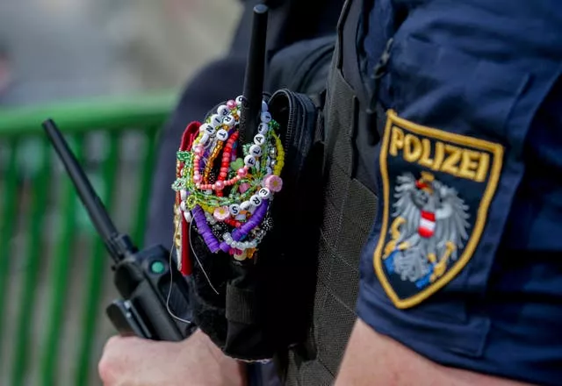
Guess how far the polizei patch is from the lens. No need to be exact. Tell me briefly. The distance from the camera to the polizei patch is 75 cm.
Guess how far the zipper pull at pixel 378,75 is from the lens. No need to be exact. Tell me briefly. The distance from the camera to the zipper pull at pixel 378,75 is 77 cm.
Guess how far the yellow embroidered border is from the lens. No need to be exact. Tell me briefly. The distance from the camera to the yellow embroidered border is 73 cm.
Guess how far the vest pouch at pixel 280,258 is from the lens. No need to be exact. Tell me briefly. The distance from the camera to the vest pouch at pixel 280,258 is 90 cm.
